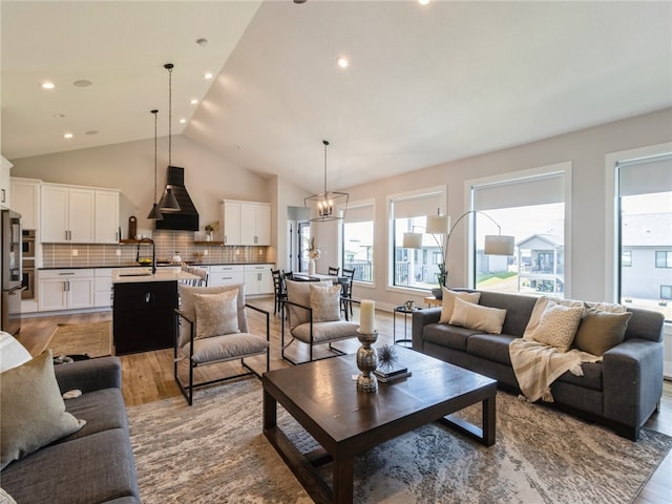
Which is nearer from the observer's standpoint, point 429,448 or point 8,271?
point 429,448

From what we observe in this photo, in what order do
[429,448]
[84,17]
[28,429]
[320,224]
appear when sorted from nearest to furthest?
[28,429] → [429,448] → [84,17] → [320,224]

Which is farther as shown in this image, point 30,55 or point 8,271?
point 8,271

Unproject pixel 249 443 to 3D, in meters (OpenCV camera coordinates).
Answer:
(-0.59, 1.30, 2.29)

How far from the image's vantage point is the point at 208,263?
846 cm

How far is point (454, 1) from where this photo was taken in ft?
9.62

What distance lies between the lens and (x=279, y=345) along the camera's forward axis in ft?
14.6

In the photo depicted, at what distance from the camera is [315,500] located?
176cm

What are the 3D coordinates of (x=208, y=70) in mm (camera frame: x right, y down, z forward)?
(-1784, -2533, 4707)

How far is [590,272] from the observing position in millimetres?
4070

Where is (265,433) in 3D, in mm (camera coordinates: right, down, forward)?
(-497, 1270, 2359)

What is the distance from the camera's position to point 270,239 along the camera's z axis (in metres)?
9.10

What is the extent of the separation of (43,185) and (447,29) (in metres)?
7.26

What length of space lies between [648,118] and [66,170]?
9423mm

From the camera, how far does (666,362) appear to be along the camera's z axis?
353cm

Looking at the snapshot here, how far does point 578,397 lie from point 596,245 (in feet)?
7.28

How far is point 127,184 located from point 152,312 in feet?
15.0

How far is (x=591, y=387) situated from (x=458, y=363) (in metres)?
1.16

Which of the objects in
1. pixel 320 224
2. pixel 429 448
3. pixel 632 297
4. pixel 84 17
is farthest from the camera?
pixel 320 224

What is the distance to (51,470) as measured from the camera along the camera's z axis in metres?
1.30

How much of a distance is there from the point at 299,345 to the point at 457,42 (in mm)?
3891

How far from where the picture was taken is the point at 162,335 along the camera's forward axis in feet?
14.2

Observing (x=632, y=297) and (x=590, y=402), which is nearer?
(x=590, y=402)
